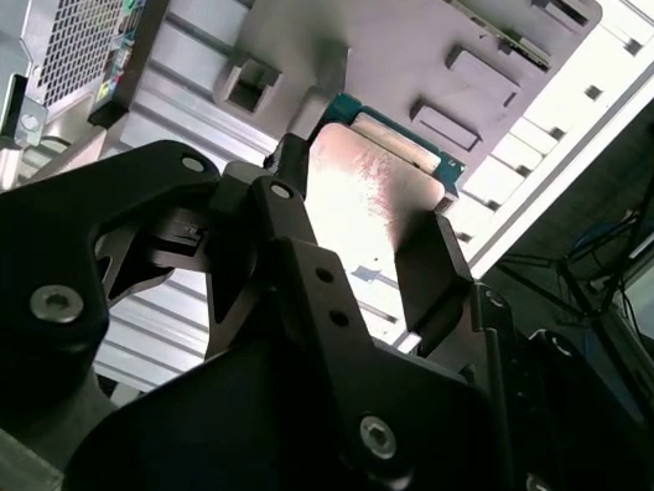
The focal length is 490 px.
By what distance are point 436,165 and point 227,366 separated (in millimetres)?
97

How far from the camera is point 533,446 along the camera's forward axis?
0.08 meters

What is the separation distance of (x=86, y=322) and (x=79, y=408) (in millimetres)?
12

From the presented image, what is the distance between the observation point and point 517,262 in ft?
4.44

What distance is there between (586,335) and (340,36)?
1587 millimetres

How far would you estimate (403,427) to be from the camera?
0.07 metres

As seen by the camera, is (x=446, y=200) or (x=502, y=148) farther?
(x=502, y=148)

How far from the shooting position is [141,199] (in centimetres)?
9.2

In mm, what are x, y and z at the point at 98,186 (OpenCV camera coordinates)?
(-42, -11, 89)

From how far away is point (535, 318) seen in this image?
158.4cm

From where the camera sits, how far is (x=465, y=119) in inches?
15.05

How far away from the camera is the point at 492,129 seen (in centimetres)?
38.7

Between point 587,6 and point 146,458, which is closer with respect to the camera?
point 146,458

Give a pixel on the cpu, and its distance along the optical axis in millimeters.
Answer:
[368, 176], 147 millimeters

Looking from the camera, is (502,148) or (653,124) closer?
(502,148)

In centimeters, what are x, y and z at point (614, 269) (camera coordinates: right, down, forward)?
(68.4, 5.7, 116.0)

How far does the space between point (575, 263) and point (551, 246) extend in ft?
0.27

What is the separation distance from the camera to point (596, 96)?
37.6cm
